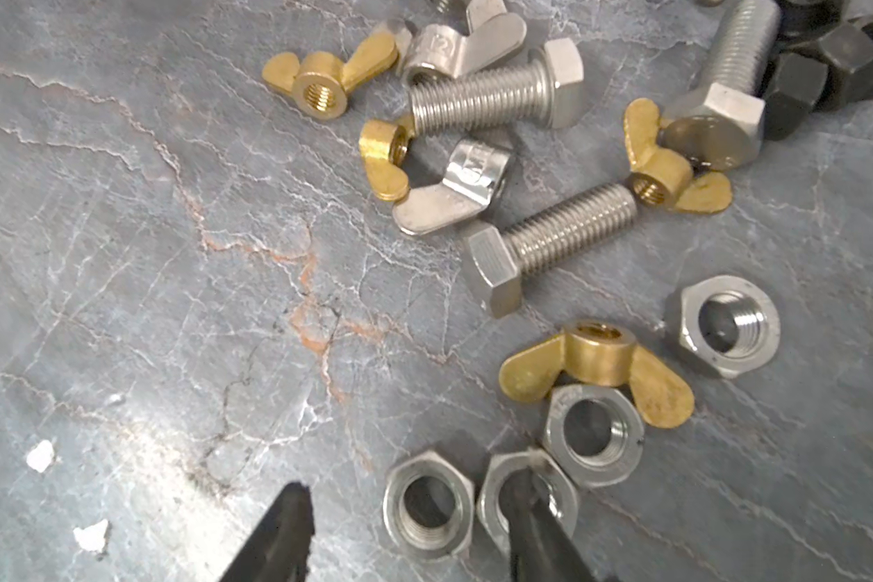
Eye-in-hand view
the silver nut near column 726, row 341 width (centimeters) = 2.7
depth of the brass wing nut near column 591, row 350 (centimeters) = 12.1
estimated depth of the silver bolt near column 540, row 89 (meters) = 0.140
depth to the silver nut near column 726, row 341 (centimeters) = 13.4
